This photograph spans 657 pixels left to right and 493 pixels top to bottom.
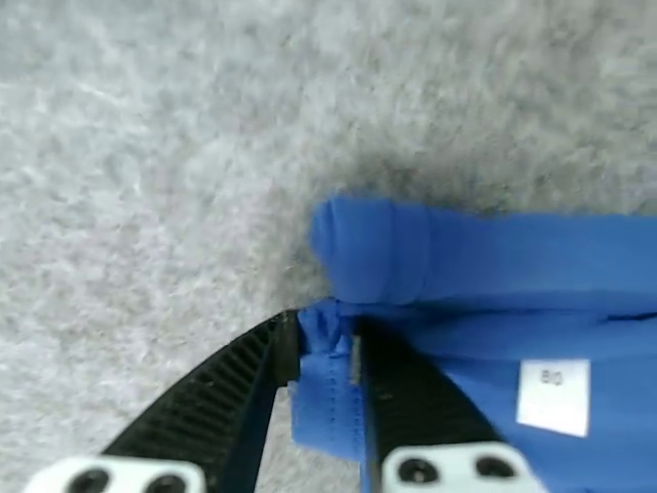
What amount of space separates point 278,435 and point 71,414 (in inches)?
2.38

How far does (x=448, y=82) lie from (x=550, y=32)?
20mm

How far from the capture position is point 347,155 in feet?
0.32

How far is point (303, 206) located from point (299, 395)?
52 millimetres

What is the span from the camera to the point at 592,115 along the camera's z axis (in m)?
0.09

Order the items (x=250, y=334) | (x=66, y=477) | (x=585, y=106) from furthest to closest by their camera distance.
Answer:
(x=250, y=334), (x=585, y=106), (x=66, y=477)

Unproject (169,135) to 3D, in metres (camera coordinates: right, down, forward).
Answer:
(-0.030, -0.022, 0.095)

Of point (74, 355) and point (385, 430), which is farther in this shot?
point (74, 355)

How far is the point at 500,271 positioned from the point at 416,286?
1.9 centimetres

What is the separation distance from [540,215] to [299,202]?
5.3 centimetres

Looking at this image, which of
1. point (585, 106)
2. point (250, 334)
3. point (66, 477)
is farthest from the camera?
point (250, 334)

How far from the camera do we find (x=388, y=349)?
4.27 inches

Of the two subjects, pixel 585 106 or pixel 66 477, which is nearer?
pixel 66 477

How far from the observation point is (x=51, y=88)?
9.1 cm

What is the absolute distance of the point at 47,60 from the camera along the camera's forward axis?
8.8 cm

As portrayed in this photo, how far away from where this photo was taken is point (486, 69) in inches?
3.53

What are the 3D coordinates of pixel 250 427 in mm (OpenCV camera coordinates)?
(-13, 37, 93)

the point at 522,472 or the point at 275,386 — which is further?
the point at 275,386

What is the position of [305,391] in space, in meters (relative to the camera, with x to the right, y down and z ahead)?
(-0.003, 0.039, 0.122)

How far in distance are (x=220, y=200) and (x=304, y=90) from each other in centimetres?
3.0

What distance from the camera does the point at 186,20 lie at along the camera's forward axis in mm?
85

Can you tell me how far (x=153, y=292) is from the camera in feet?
0.38

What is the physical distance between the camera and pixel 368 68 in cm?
8.9
